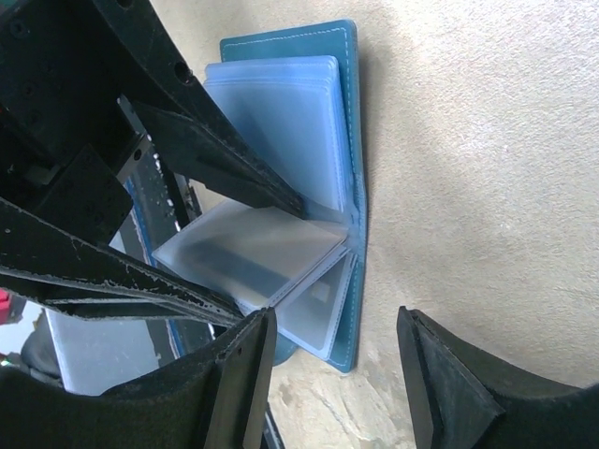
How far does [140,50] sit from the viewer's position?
15.0 centimetres

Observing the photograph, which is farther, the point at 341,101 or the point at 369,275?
the point at 369,275

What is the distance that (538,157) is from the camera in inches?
4.80

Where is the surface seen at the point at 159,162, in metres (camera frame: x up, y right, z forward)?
(0.049, -0.110, 0.336)

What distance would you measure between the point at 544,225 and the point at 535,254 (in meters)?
0.010

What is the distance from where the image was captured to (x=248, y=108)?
20.1cm

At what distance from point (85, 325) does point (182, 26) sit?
1.442ft

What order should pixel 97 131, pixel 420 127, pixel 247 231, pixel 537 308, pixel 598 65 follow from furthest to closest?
pixel 247 231 → pixel 97 131 → pixel 420 127 → pixel 537 308 → pixel 598 65

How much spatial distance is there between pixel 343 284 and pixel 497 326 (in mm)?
68

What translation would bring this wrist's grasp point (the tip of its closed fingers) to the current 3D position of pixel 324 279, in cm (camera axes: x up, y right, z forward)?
(1.2, -0.1, 4.4)

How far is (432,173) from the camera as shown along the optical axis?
152 millimetres

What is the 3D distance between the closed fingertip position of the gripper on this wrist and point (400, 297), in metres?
0.041

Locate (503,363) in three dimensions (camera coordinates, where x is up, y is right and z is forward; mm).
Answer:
(-30, 44, 84)

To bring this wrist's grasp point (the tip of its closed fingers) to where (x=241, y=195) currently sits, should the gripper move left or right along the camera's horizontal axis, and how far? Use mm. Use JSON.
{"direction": "left", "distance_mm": 40}

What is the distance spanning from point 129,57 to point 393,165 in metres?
0.105

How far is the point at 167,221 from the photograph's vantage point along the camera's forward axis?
0.336 metres

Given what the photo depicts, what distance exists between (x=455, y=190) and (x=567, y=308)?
0.178 feet

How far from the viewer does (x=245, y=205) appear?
22.1 cm

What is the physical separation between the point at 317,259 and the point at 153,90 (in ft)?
0.302

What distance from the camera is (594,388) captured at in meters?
0.035

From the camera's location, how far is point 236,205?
0.224 metres

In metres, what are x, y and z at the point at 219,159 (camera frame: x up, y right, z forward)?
(0.028, -0.034, 0.181)

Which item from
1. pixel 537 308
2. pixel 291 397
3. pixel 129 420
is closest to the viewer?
pixel 129 420

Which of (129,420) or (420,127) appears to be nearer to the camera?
(129,420)

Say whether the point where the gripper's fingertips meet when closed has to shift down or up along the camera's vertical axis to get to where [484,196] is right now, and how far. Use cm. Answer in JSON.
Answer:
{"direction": "up", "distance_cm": 4.7}

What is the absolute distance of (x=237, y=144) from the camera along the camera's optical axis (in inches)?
6.95

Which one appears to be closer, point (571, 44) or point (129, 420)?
point (129, 420)
